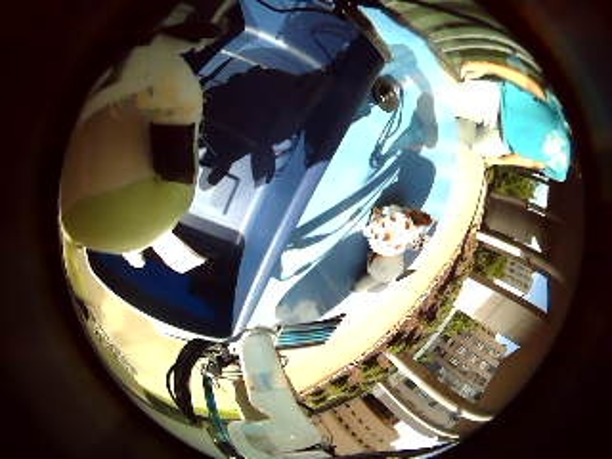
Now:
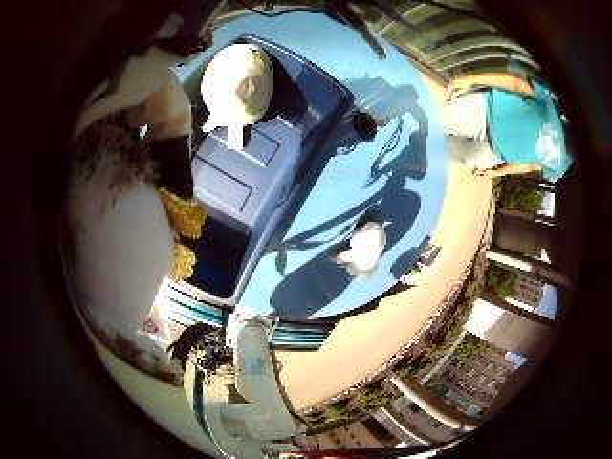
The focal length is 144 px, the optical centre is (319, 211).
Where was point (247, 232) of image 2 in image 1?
[238, 239]
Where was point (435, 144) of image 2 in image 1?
[443, 125]
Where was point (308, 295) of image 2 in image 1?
[317, 299]
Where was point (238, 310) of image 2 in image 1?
[238, 322]
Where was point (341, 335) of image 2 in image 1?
hidden
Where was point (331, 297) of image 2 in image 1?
[341, 296]
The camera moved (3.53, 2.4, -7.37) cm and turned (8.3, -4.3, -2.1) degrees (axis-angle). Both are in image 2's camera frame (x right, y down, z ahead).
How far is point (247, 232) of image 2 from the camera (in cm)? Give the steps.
Same point in image 1: (238, 239)
Lens distortion: too large to triangulate
Depth by eye: about 25.8 cm
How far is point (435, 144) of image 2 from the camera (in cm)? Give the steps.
Same point in image 1: (443, 125)
Lens distortion: too large to triangulate
Depth by eye: about 46.3 cm
